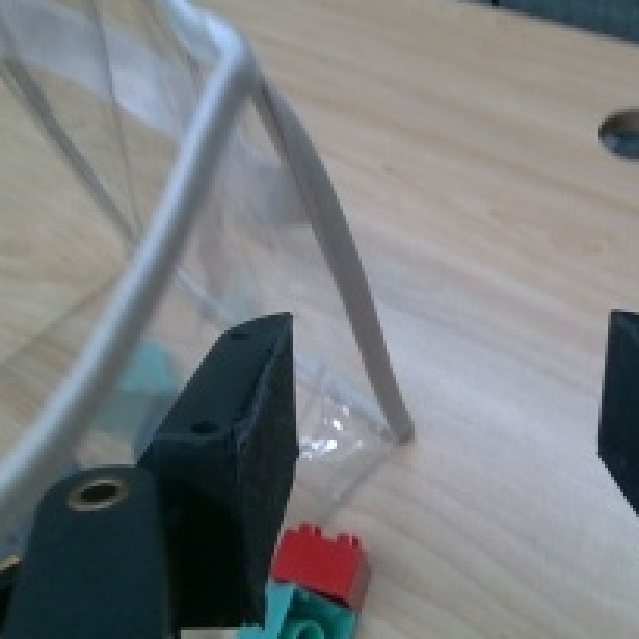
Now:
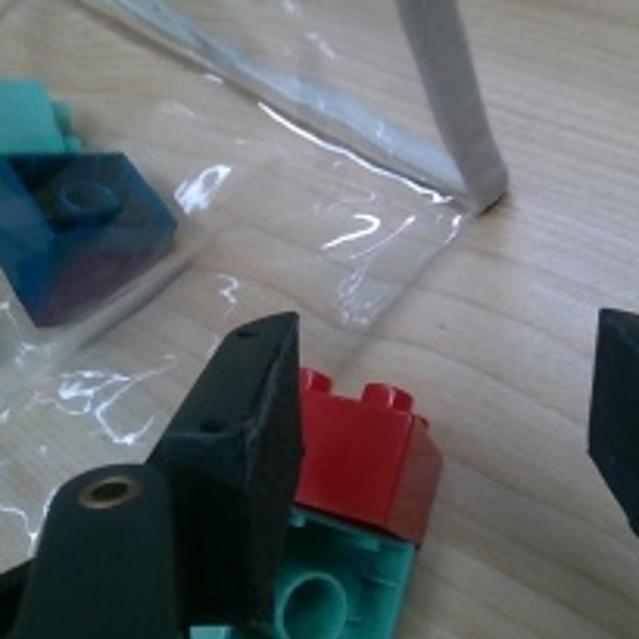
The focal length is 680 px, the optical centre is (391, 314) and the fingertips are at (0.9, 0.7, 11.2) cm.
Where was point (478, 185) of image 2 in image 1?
[394, 422]
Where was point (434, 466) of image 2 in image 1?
[367, 576]
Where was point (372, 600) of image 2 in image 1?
out of view
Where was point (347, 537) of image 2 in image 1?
[324, 607]
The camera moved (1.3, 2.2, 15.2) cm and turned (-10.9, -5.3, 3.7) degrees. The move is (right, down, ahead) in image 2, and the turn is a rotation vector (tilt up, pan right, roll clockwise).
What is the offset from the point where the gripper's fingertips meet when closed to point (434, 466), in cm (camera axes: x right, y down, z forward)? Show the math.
Same point in image 1: (367, 576)
Lens distortion: small, but the shift is too small to rely on once the turn is undone
Depth by eye: about 13.2 cm
Right of the camera = (x - centre x) * depth / focal length = (434 - 391) * 13.2 / 680 = 0.8 cm
Down from the camera = (y - centre y) * depth / focal length = (466 - 314) * 13.2 / 680 = 3.0 cm
Offset = (right, down, depth) - fingertips = (0.8, 3.0, 13.2) - (0.9, 0.7, 11.2) = (-0.1, 2.3, 2.0) cm
Would the fingertips close on that exact spot? no
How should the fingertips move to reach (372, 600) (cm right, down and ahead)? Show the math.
Same point in image 1: out of view, so can't triangulate
Depth by eye: about 12.1 cm
Right of the camera = (x - centre x) * depth / focal length = (372 - 391) * 12.1 / 680 = -0.3 cm
Down from the camera = (y - centre y) * depth / focal length = (600 - 314) * 12.1 / 680 = 5.1 cm
Offset = (right, down, depth) - fingertips = (-0.3, 5.1, 12.1) - (0.9, 0.7, 11.2) = (-1.2, 4.4, 0.9) cm
Would the fingertips close on that exact spot? no
